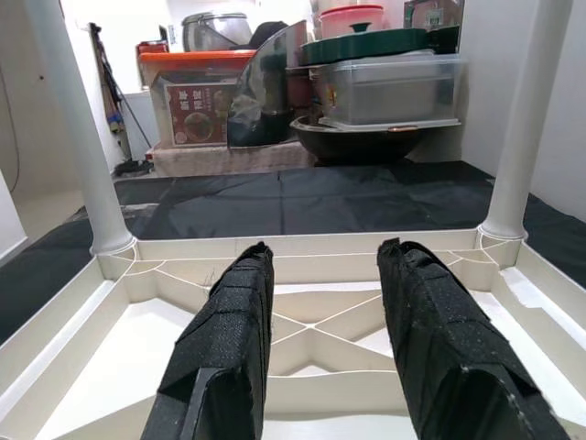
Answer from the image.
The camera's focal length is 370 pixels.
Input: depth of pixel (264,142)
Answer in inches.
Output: The depth is 48.8 in.
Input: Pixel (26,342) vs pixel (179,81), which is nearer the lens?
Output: It's pixel (26,342).
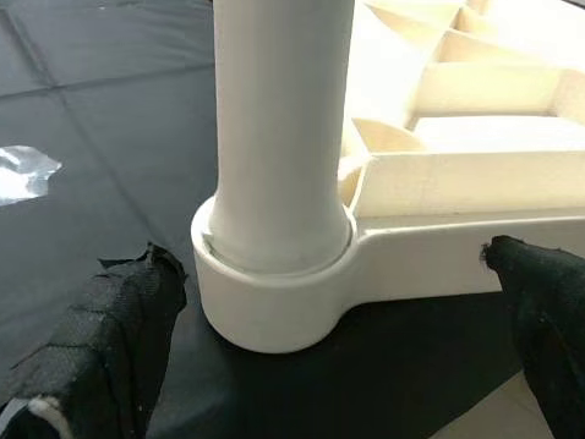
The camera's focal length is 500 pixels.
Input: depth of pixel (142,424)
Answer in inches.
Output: The depth is 3.3 in.
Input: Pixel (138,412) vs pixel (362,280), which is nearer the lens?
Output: It's pixel (138,412).
